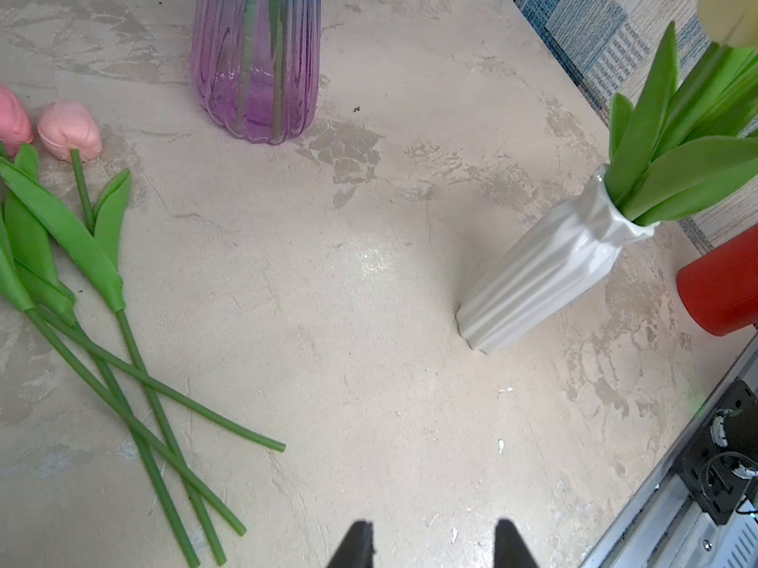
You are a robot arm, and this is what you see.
Trimming one side off the image so that the white vase stays in, which side goes, the right or left? Left
Suppose you stand behind the camera facing the same way. Which shoulder, right or left, is the white vase closer to? Right
